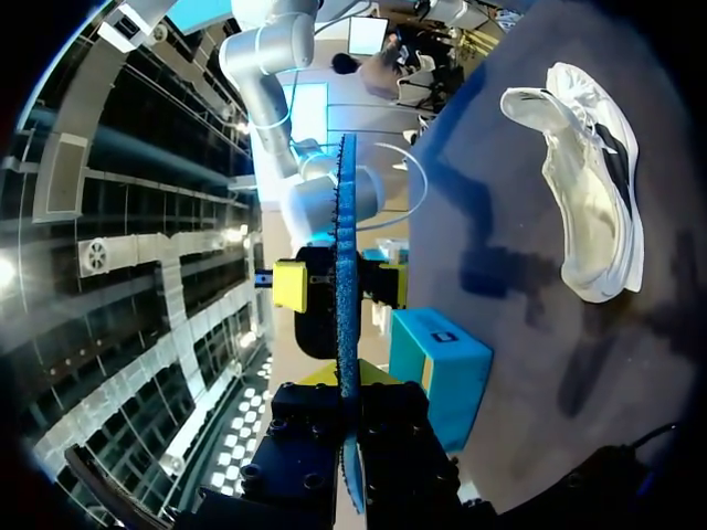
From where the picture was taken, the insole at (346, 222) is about 0.08 m away.
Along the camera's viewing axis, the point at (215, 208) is 5.34 m out.
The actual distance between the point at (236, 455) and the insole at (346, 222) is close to 6.23 m.
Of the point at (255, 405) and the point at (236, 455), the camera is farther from the point at (255, 405).
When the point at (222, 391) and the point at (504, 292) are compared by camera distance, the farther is the point at (222, 391).
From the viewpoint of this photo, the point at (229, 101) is 4.72 m away.
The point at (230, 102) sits 4.78 m from the camera.
